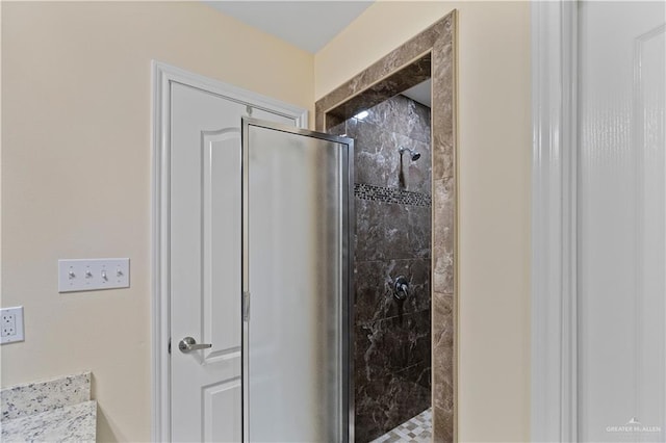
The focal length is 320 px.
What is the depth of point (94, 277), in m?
1.25
